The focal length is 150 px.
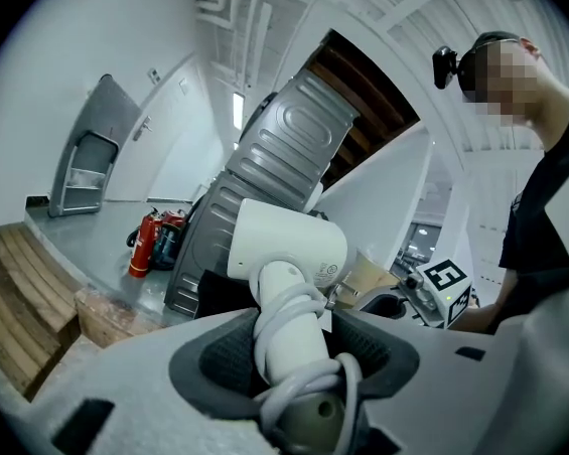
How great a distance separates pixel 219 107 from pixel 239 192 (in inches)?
128.23

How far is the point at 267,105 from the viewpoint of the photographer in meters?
0.72

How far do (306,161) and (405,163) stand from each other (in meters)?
1.32

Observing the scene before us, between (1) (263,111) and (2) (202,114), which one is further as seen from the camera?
(2) (202,114)

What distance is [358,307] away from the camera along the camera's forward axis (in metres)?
0.20

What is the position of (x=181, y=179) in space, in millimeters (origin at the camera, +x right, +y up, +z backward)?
(-2305, 1086, -3022)

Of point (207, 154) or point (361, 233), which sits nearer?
point (361, 233)

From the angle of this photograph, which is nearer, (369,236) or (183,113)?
(369,236)

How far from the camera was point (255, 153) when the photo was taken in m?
0.73

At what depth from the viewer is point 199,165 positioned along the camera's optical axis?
3.46 m

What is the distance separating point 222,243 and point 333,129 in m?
0.93

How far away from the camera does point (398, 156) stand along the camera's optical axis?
1445mm

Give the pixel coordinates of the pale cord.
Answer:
[292,303]

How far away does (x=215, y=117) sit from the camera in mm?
2797

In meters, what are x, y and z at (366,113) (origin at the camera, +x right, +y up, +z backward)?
(0.891, 1.306, -1.350)

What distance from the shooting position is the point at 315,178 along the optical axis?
2.764 ft

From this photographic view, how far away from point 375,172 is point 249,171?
1.71m

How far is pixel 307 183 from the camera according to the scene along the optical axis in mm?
834
